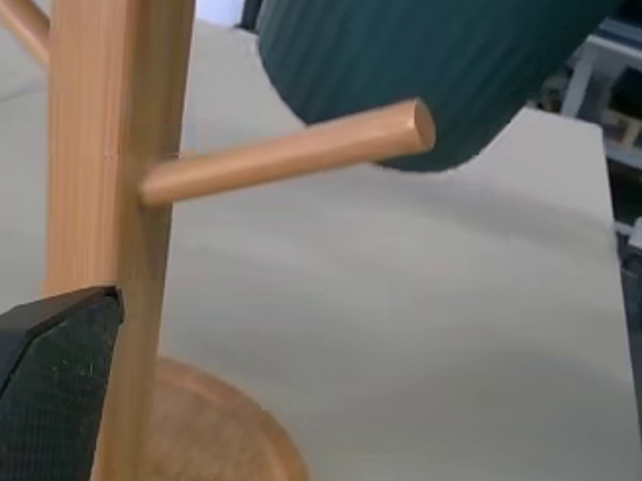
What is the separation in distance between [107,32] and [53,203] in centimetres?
4.1

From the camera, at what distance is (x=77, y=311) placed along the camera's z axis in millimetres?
88

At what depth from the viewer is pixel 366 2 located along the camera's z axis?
0.607ft

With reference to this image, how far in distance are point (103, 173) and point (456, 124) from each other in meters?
0.093

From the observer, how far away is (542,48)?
0.606 feet

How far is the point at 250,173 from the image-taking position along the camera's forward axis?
0.484 feet

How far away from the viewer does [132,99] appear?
0.150 m

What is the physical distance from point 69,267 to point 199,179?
0.125 ft

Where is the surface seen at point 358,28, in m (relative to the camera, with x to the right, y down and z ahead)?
(0.009, -0.052, 0.190)

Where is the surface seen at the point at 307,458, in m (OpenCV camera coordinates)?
(-0.005, 0.074, 0.262)

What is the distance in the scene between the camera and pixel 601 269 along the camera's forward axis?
17.41 inches

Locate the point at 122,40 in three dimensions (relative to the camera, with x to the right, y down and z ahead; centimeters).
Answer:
(-3.7, -3.7, 14.4)

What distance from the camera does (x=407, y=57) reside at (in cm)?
18.9

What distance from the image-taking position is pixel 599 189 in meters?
0.568

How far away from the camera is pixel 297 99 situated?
8.59 inches

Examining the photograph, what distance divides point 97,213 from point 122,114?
22 millimetres
